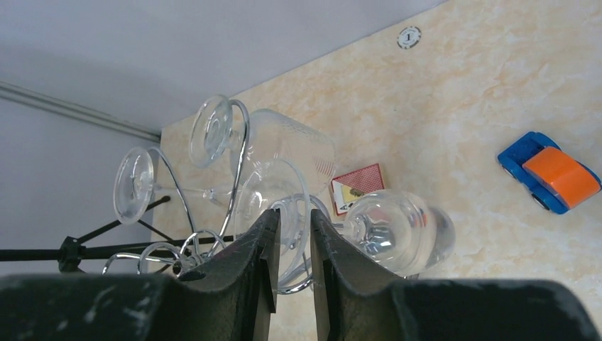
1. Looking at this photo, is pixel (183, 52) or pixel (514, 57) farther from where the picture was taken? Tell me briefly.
Of pixel (183, 52) and pixel (514, 57), the camera is farther from pixel (183, 52).
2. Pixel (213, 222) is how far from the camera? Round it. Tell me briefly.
Pixel (213, 222) appears at a camera distance of 29 inches.
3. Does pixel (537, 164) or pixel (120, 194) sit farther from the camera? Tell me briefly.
Ranking pixel (537, 164) and pixel (120, 194) by depth, the farther comes out as pixel (537, 164).
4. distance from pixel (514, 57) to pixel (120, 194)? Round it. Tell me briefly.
The vector from pixel (514, 57) to pixel (120, 194) has a length of 20 inches.
